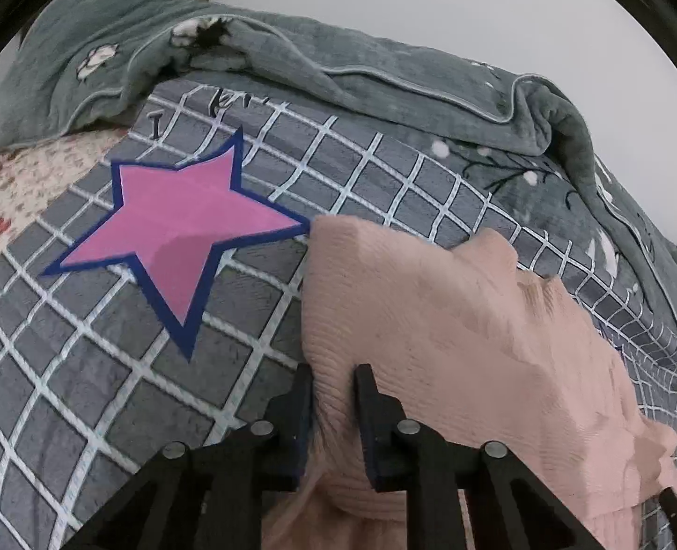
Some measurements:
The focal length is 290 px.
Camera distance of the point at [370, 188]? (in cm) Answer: 24 cm.
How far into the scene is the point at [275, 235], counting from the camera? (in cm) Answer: 17 cm.
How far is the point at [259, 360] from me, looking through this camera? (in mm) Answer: 120 mm.
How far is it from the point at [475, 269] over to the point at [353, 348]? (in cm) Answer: 14 cm.
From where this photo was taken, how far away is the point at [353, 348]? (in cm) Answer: 12 cm.
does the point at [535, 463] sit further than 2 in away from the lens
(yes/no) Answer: Yes.
